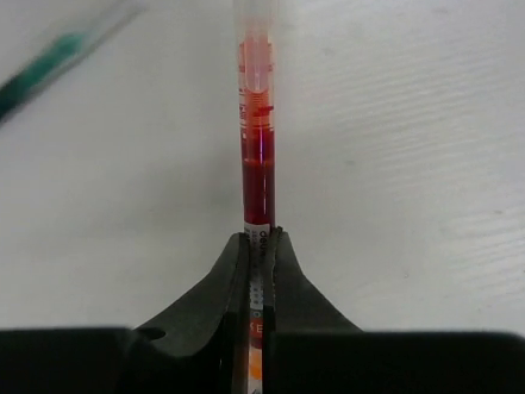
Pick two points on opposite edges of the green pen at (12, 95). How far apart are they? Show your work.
True size ≈ 1.1 cm
Edges: (2, 83), (20, 105)
Size in pixels = √((20 - 2)² + (105 - 83)²) = 28 px
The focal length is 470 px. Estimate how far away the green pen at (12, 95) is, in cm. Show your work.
Depth = focal length · true size / size in pixels = 470 · 1.1 / 28 = 18.5 cm
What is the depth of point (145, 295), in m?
0.21
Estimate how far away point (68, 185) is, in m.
0.20
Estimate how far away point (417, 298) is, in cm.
20.3
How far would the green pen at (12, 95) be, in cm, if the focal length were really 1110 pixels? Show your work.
Depth = focal length · true size / size in pixels = 1110 · 1.1 / 28 = 43.6 cm
